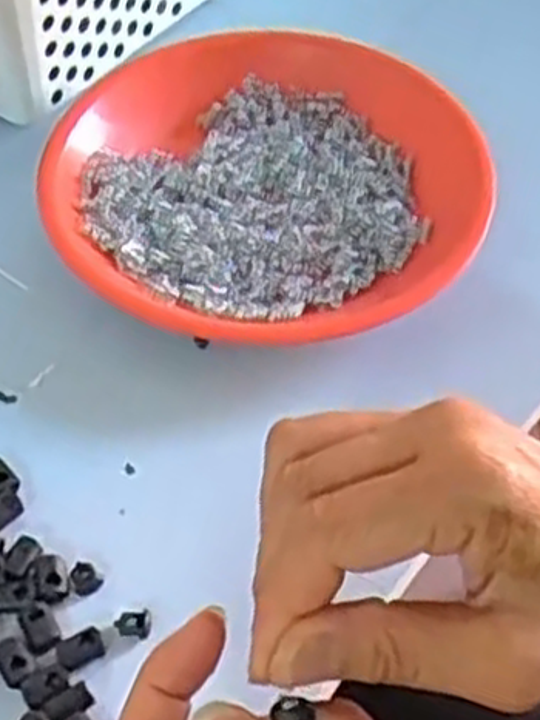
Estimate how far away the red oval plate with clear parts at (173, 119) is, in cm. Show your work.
Endpoints: (37, 185), (496, 185)
Physical size ≈ 20.8 cm
Size in pixels = 496 − 37 = 459 px
Focal length ≈ 1080 px
Distance from the camera = focal length × physical size ÷ size in pixels = 1080 × 20.8 ÷ 459 = 48.9 cm
